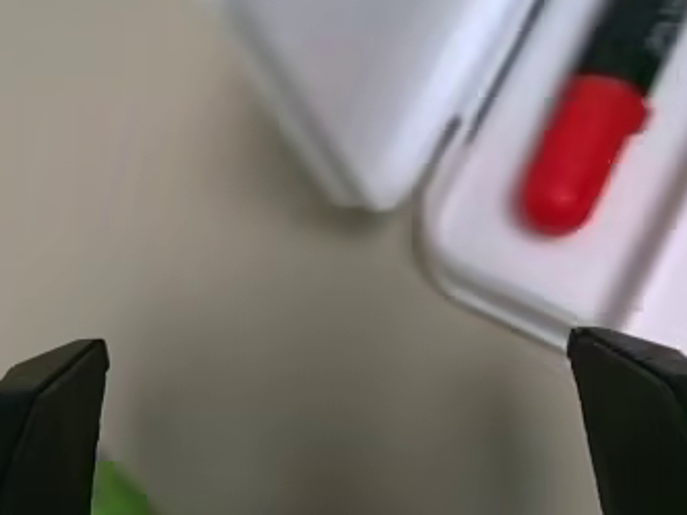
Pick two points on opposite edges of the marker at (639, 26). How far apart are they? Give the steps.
Actual size ≈ 1.7 cm
Edges: (606, 11), (673, 42)
Size in pixels = sqrt((673 - 606)^2 + (42 - 11)^2) = 74 px
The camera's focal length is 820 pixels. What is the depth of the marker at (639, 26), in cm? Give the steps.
Distance from the camera = focal length * actual size / size in pixels = 820 * 1.7 / 74 = 18.8 cm
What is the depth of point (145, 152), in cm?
19.8
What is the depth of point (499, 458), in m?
0.170
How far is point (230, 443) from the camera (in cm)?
18.0
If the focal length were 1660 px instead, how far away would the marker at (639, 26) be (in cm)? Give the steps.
Distance from the camera = focal length * actual size / size in pixels = 1660 * 1.7 / 74 = 38.1 cm
